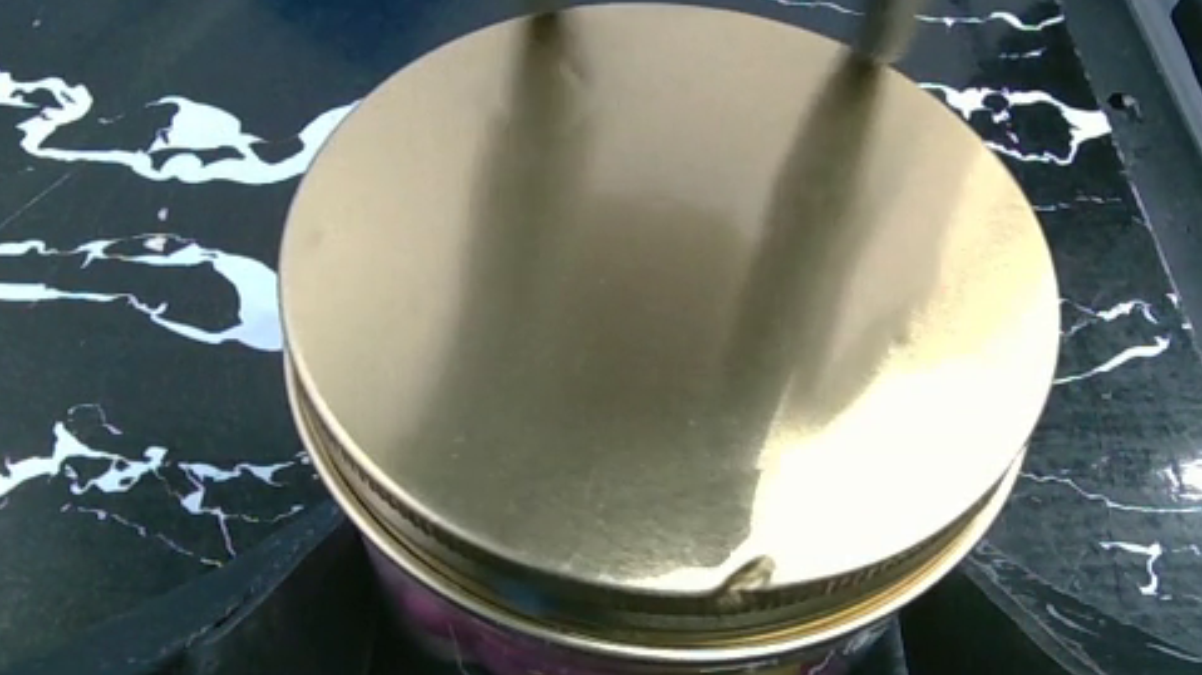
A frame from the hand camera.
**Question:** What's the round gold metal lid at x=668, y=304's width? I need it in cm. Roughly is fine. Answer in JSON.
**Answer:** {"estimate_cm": 8}

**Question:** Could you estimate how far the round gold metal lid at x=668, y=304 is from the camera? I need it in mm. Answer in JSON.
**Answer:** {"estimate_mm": 97}

